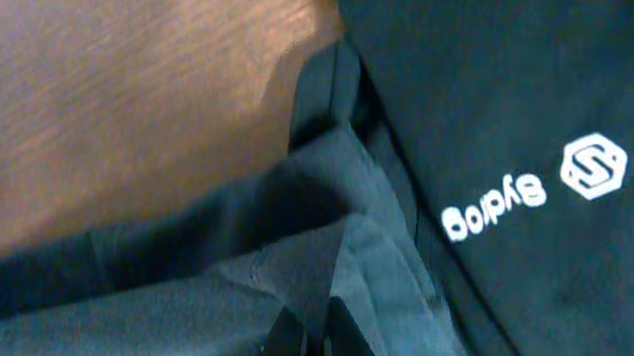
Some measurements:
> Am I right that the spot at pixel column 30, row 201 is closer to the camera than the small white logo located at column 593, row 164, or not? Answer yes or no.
no
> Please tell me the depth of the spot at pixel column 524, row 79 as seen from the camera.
0.153 m
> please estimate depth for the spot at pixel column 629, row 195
0.152 m
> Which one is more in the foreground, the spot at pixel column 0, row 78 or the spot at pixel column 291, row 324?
the spot at pixel column 291, row 324
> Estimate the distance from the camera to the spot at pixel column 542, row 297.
0.156 m
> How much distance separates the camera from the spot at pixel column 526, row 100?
0.154 m
